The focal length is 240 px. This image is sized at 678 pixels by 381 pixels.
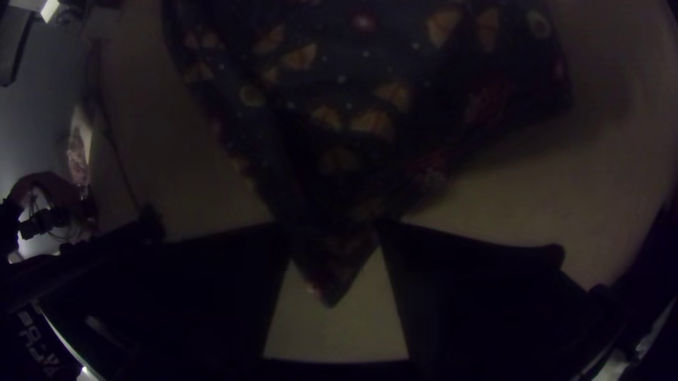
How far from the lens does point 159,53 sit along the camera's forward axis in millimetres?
177

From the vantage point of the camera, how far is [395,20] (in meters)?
0.09

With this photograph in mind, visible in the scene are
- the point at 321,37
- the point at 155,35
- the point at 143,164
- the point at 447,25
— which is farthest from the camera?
the point at 143,164

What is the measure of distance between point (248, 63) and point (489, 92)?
12.3cm

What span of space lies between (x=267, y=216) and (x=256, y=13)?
135 mm

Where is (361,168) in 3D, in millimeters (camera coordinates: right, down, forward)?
(11, 3, 115)

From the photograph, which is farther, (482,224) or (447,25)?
(482,224)

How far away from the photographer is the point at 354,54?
0.10 meters

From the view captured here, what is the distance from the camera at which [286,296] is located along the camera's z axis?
18.0cm

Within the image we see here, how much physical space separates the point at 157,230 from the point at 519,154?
343 millimetres

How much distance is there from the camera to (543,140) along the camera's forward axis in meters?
0.11

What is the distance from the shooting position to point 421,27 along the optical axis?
0.289 ft

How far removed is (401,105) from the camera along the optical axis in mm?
104

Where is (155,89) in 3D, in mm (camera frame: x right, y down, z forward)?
(-187, -74, 185)

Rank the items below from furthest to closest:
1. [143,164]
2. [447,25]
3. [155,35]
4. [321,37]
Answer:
[143,164], [155,35], [321,37], [447,25]

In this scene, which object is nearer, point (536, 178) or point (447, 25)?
point (447, 25)

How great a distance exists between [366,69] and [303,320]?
20.4 cm

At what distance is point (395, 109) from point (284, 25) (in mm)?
73

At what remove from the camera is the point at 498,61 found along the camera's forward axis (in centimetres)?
8.5

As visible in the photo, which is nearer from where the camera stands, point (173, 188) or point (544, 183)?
point (544, 183)

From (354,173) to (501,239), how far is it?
0.11 m

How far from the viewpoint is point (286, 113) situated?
11.9cm

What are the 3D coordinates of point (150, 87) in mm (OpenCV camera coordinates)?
(-199, -78, 188)
